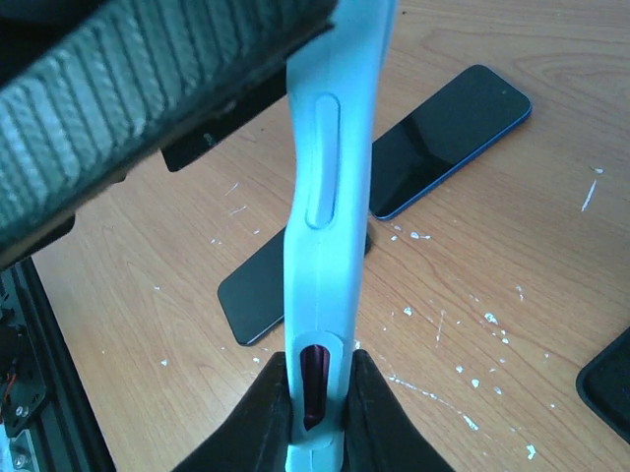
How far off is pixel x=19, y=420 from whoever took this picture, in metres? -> 0.422 metres
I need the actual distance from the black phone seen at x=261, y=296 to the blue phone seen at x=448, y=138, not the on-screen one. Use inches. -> 8.1 inches
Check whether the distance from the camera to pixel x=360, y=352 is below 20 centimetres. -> yes
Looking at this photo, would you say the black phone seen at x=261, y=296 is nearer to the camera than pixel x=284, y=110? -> yes
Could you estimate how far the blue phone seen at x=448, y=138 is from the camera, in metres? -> 0.309 metres
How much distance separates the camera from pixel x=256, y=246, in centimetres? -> 37.2 centimetres
